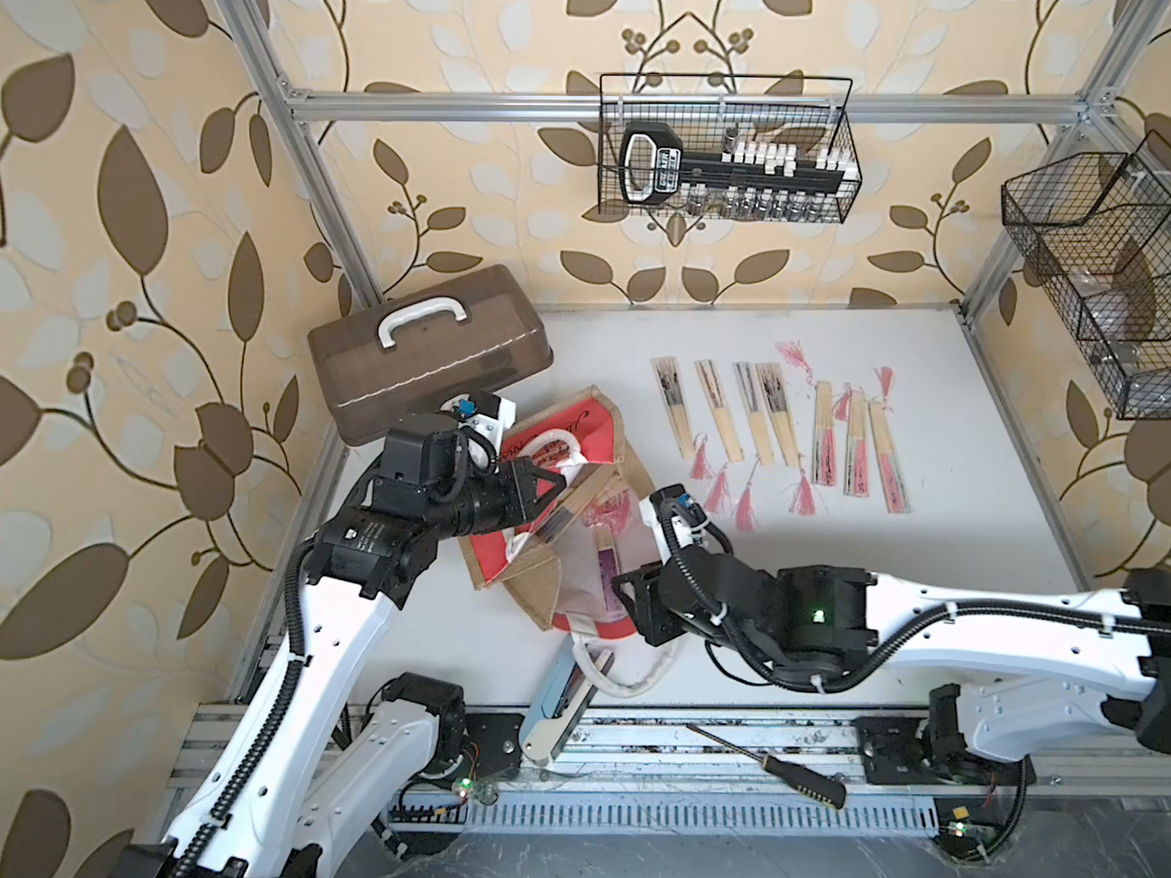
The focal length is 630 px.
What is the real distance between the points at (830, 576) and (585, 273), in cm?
81.1
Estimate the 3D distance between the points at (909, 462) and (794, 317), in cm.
35.8
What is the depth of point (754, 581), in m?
0.524
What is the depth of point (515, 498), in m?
0.623
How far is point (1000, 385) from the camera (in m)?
1.165
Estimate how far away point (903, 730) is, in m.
0.767
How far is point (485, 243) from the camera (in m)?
1.143
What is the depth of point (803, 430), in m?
1.045
